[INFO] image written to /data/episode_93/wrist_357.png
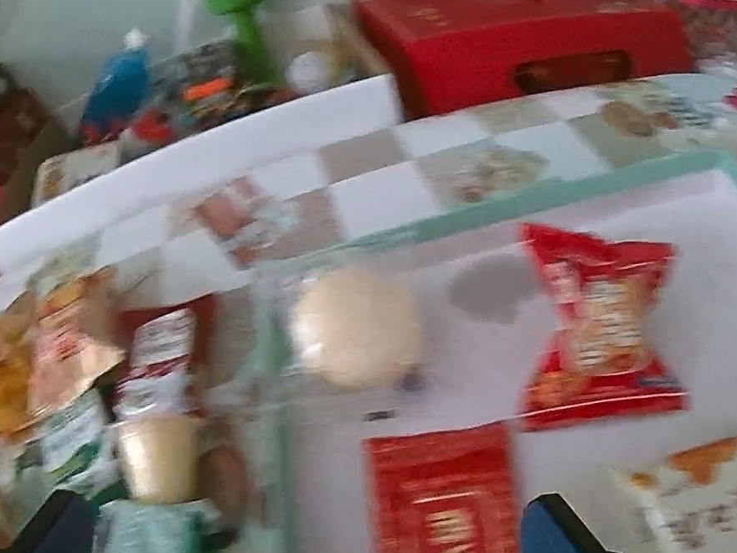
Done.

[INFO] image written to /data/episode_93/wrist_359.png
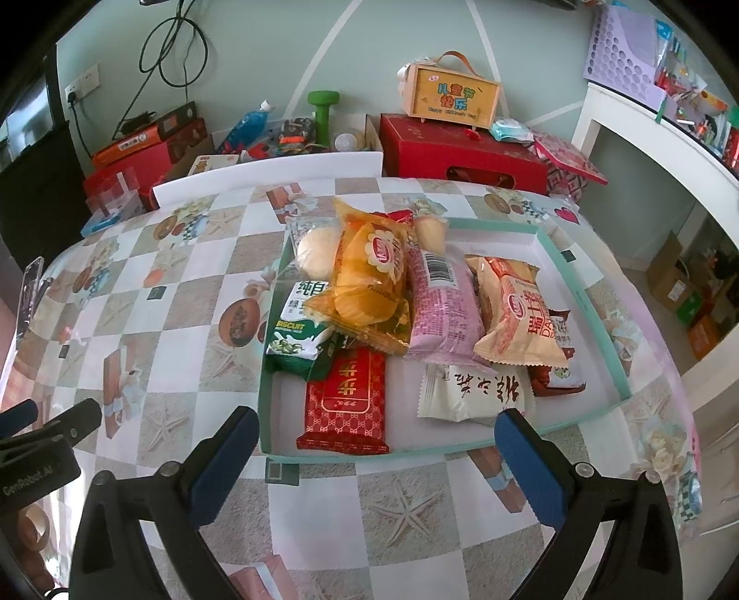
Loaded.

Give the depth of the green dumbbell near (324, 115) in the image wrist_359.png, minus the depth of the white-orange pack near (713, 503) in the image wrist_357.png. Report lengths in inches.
14.8 inches
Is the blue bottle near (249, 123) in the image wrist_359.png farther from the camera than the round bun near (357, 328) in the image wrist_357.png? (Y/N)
Y
